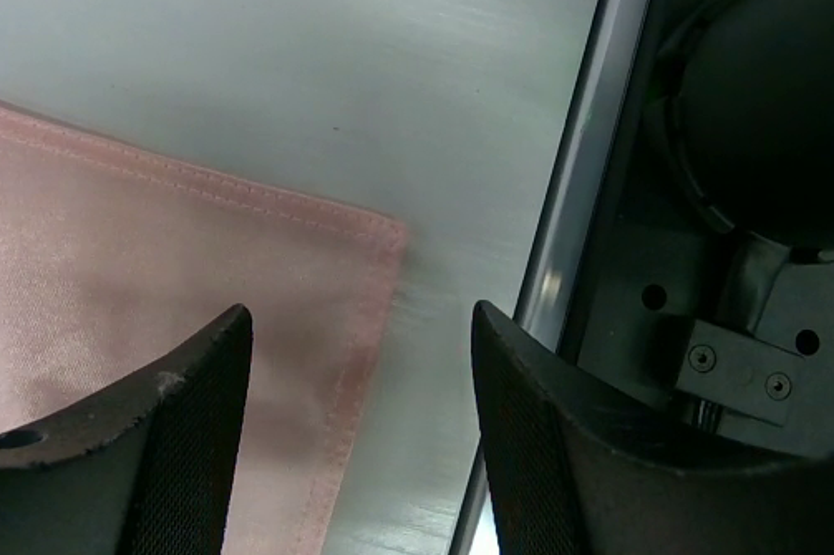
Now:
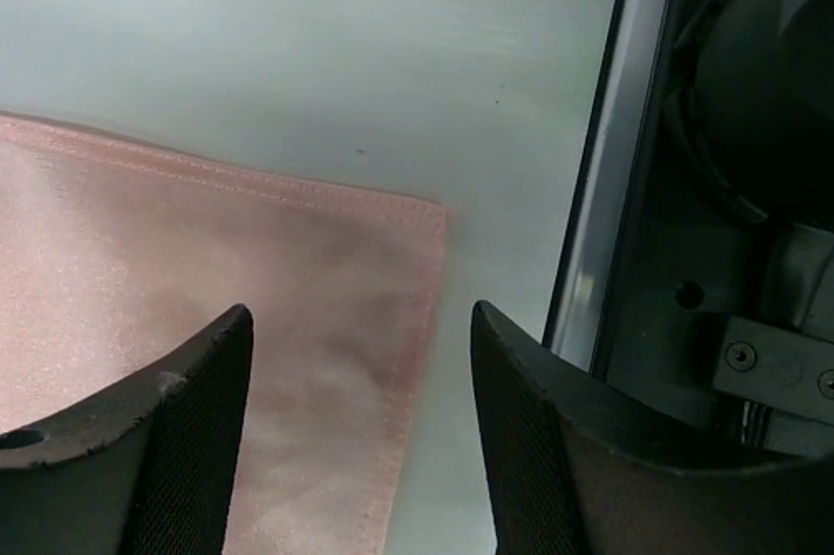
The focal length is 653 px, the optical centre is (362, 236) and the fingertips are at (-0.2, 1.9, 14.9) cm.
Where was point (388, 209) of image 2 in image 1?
[343, 221]
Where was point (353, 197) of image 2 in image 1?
[307, 206]
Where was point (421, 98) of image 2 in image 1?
[395, 85]
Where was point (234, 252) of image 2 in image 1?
[168, 252]
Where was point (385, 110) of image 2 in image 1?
[353, 98]
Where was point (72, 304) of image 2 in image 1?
out of view
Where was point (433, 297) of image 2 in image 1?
[388, 306]
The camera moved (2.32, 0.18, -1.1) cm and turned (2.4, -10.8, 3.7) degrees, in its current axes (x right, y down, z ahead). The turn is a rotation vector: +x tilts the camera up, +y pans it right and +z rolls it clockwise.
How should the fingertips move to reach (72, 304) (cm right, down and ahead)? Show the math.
In image 1: out of view, so can't triangulate
Depth by eye ~ 17.8 cm
Right of the camera = (x - centre x) * depth / focal length = (72 - 362) * 17.8 / 653 = -7.9 cm
Down from the camera = (y - centre y) * depth / focal length = (304 - 236) * 17.8 / 653 = 1.9 cm
From the fingertips = (right, down, depth) - fingertips = (-7.9, 1.9, 17.8) - (-0.2, 1.9, 14.9) = (-7.7, 0.0, 2.9) cm
Is that point where the fingertips would close? no
